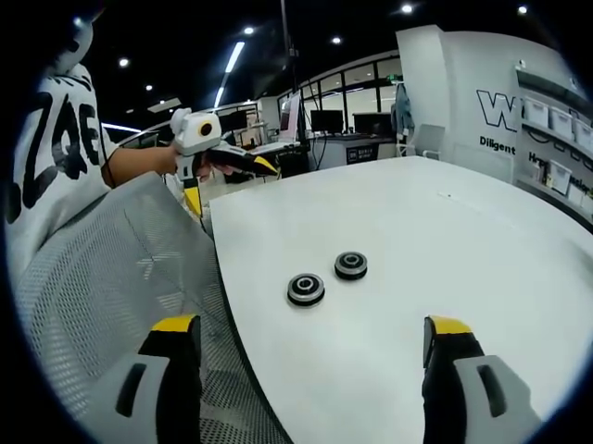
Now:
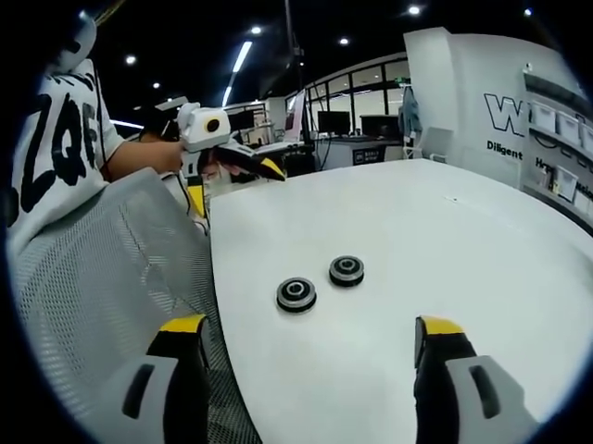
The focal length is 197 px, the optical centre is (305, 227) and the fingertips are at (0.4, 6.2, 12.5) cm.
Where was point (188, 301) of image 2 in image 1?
[196, 299]
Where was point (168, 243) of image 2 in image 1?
[174, 244]
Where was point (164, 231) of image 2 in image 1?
[170, 234]
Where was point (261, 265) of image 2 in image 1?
[268, 262]
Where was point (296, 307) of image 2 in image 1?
[306, 301]
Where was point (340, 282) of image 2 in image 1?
[345, 276]
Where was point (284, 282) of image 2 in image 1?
[294, 278]
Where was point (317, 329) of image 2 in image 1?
[326, 323]
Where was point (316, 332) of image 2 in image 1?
[326, 325]
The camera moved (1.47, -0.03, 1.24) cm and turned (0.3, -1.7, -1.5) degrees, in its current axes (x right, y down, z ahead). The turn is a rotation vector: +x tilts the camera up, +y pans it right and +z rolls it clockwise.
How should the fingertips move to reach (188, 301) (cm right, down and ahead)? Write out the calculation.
In image 1: (196, 299)
Lens distortion: too large to triangulate
Estimated depth ≈ 20.1 cm
Right of the camera ≈ -14.6 cm
Down from the camera ≈ 9.2 cm
Offset = (right, down, depth) - fingertips = (-14.6, 9.2, 20.1) - (0.4, 6.2, 12.5) = (-15.0, 3.0, 7.6) cm
Between the fingers? no
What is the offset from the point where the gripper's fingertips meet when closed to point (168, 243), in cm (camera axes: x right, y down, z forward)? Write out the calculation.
In image 1: (174, 244)
Lens distortion: too large to triangulate
Estimated depth ≈ 23.4 cm
Right of the camera ≈ -20.0 cm
Down from the camera ≈ 2.4 cm
Offset = (right, down, depth) - fingertips = (-20.0, 2.4, 23.4) - (0.4, 6.2, 12.5) = (-20.4, -3.8, 10.9) cm
Between the fingers? no
